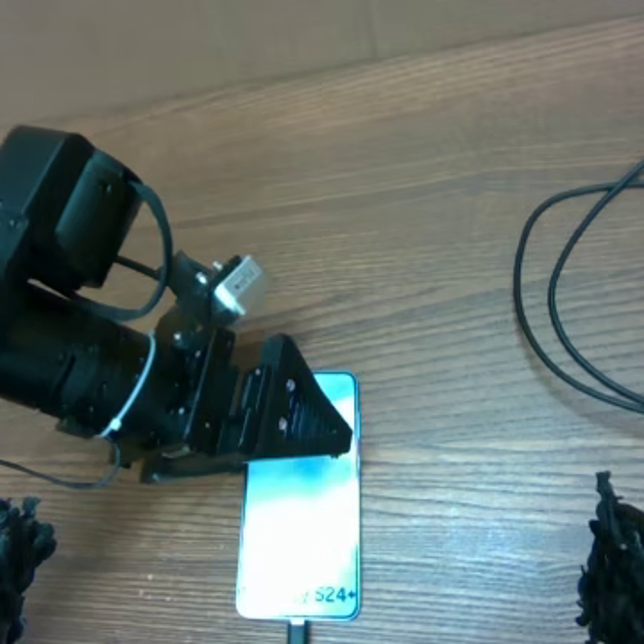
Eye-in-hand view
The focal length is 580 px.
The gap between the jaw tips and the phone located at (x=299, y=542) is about 11.8 inches.
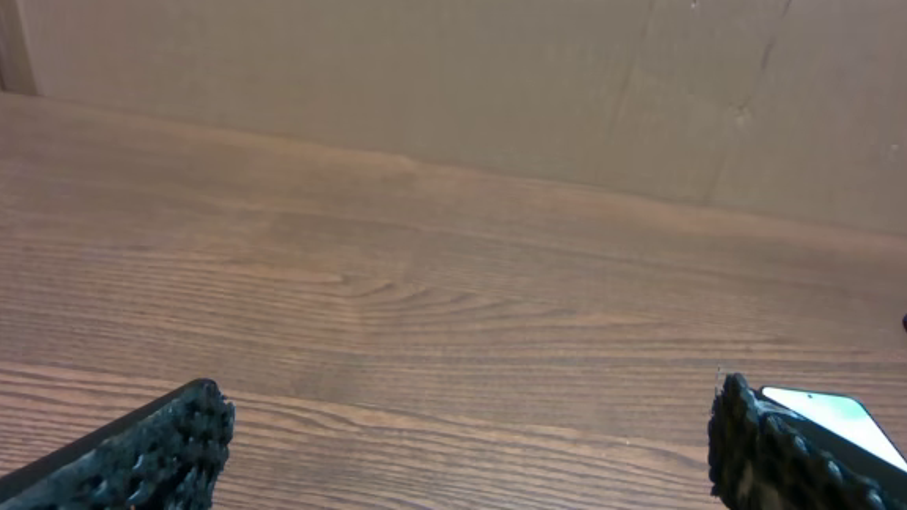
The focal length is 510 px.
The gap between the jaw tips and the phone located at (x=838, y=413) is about 14.4 inches.
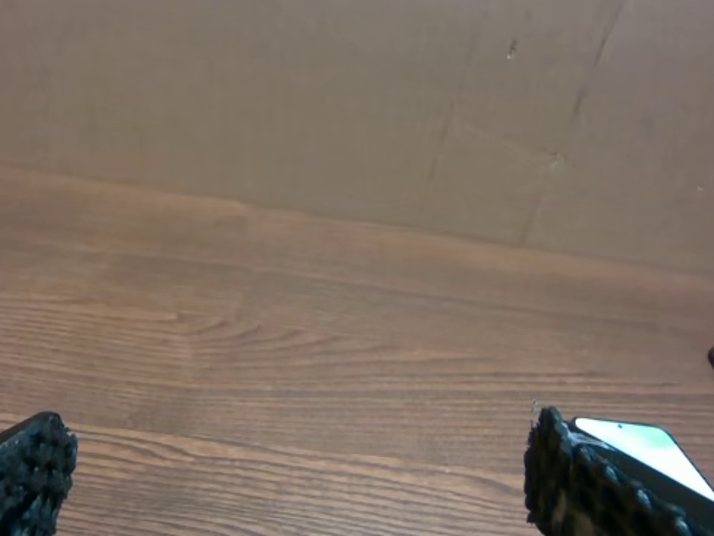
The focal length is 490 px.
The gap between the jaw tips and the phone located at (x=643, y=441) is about 14.2 inches.
